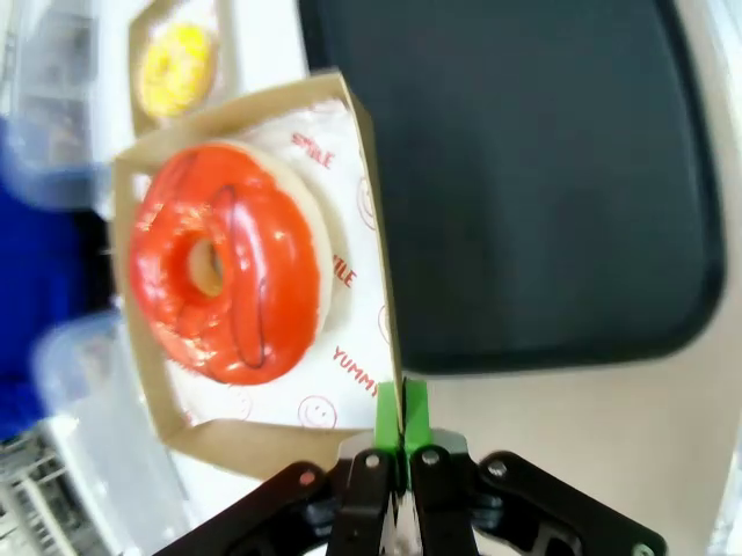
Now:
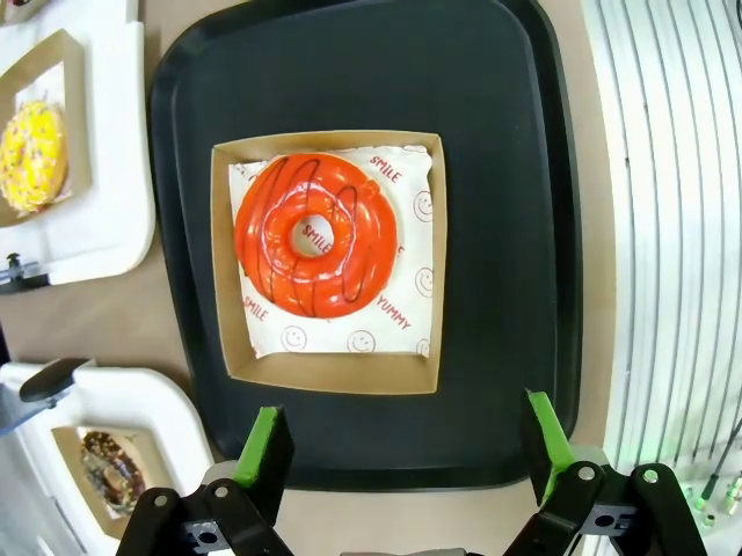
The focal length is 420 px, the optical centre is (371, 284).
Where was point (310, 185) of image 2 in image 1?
moved
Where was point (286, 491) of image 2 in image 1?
[432, 382]
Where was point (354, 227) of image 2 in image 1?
moved
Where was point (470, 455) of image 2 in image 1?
[628, 321]
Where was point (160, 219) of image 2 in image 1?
hidden
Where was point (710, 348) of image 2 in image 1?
out of view
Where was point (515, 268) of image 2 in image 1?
[650, 116]
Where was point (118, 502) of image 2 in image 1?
hidden
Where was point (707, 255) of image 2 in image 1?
out of view
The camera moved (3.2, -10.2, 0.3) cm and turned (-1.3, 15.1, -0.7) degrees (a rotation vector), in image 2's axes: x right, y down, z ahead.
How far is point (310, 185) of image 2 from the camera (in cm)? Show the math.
Match in image 1: it moved, so can't triangulate
Depth ≈ 22.3 cm
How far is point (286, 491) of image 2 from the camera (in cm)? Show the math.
Match in image 1: (432, 382)
Lens distortion: too large to triangulate
Depth ≈ 31.1 cm
